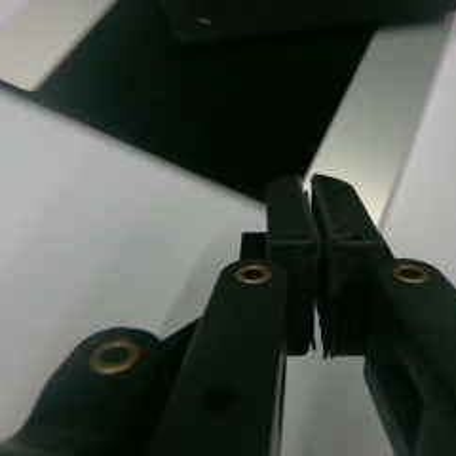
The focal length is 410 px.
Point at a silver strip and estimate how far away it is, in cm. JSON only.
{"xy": [390, 122], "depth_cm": 16.3}
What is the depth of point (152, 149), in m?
0.14
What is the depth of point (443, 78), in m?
0.18
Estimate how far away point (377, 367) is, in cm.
7.9
